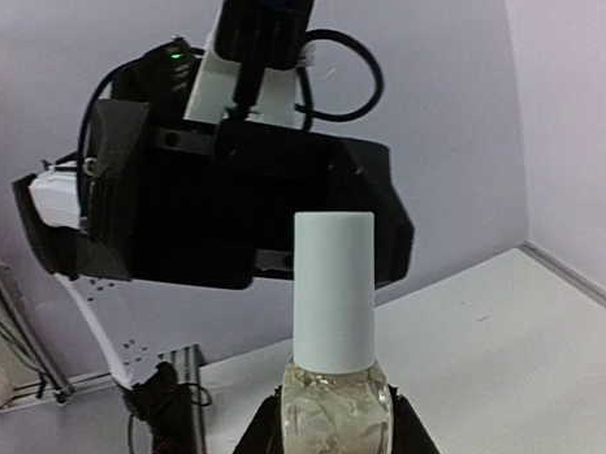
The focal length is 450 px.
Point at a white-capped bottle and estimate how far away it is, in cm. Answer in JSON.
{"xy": [337, 406], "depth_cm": 7.3}
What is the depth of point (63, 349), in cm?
72.6
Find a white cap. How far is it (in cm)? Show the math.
Location: (334, 336)
Edge pixels: (334, 212), (334, 373)
Size in pixels = 373 - 212 = 161 px
Physical size ~ 3.0 cm
Distance from the camera = focal length * physical size / size in pixels = 450 * 3.0 / 161 = 8.4 cm
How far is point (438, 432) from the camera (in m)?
0.550
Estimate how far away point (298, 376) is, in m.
0.078
